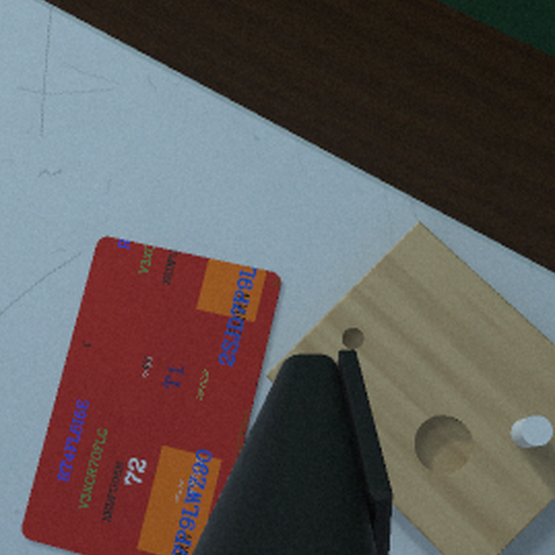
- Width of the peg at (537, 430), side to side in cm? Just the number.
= 0.7
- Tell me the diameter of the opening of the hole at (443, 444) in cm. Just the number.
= 1.5
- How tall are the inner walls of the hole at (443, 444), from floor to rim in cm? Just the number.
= 0.4
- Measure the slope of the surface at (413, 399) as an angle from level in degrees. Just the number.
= 0
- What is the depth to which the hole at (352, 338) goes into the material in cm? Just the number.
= 0.3
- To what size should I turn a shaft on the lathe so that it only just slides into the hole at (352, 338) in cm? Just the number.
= 0.6
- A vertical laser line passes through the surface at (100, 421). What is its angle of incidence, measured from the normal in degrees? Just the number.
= 0
